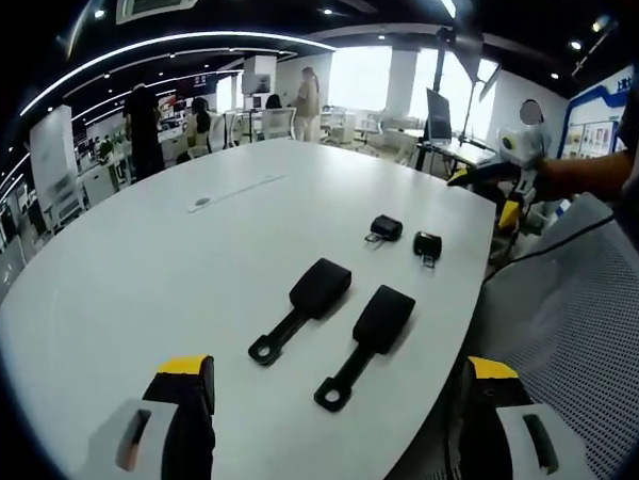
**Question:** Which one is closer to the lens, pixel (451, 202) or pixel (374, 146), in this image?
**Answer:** pixel (451, 202)

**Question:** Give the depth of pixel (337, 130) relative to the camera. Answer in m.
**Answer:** 3.71

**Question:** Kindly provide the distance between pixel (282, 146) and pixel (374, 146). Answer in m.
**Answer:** 3.11

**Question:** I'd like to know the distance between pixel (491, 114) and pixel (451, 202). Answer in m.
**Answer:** 3.60

